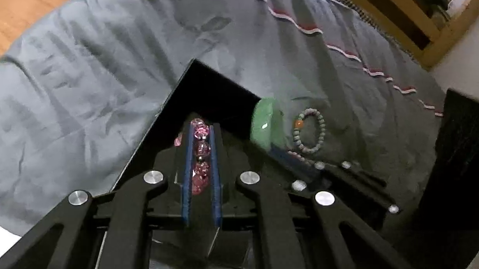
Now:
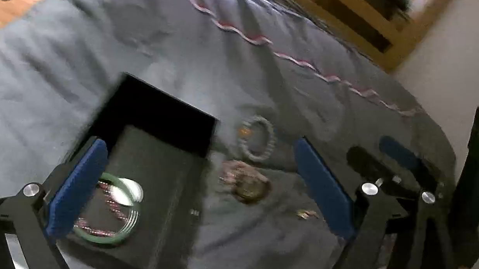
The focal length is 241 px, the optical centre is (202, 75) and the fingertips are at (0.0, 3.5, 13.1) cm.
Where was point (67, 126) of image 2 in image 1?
[128, 114]
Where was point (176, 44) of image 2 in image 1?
[235, 31]
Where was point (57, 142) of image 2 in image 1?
[117, 131]
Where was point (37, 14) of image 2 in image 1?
out of view
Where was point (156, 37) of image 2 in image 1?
[215, 23]
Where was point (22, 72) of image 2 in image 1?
[78, 57]
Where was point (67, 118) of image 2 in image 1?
[127, 106]
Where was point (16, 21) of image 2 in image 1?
[69, 3]
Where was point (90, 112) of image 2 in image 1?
[159, 99]
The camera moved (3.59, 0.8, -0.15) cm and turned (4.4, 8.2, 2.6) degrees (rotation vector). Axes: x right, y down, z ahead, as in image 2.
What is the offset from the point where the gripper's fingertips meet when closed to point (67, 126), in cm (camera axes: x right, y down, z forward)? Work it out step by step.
In image 1: (128, 114)
Lens distortion: too large to triangulate
Depth by eye ≈ 22.6 cm
Right of the camera ≈ -14.6 cm
Down from the camera ≈ 5.5 cm
Offset = (right, down, depth) − fingertips = (-14.6, 5.5, 22.6) − (0.0, 3.5, 13.1) = (-14.6, 2.0, 9.5) cm
Between the fingers? no
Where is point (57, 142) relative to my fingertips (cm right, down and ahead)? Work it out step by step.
In image 1: (117, 131)
Lens distortion: too large to triangulate
Depth by eye ≈ 20.9 cm
Right of the camera ≈ -15.1 cm
Down from the camera ≈ 6.9 cm
Offset = (right, down, depth) − fingertips = (-15.1, 6.9, 20.9) − (0.0, 3.5, 13.1) = (-15.1, 3.4, 7.8) cm
Between the fingers? no
